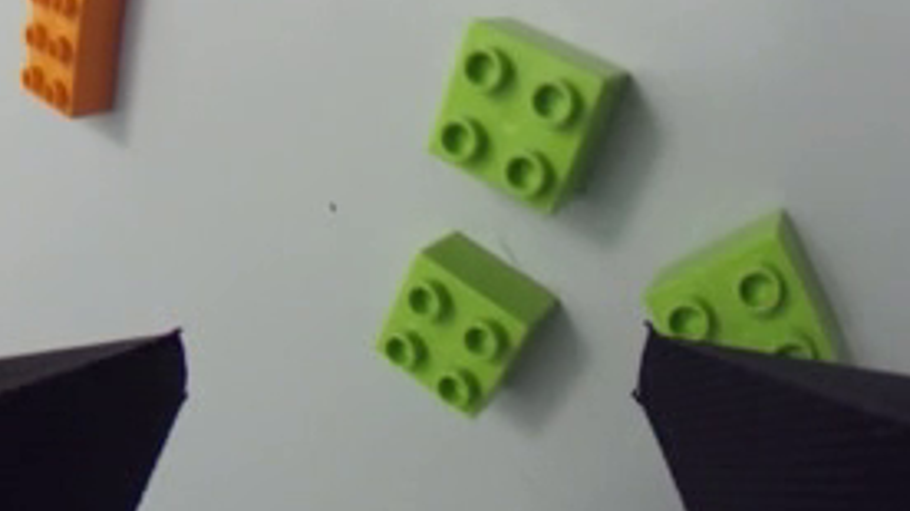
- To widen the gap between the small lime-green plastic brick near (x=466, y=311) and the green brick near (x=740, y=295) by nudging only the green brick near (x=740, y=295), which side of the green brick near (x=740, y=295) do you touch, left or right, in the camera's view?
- left
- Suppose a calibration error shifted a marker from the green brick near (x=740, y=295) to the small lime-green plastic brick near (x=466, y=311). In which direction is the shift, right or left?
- left
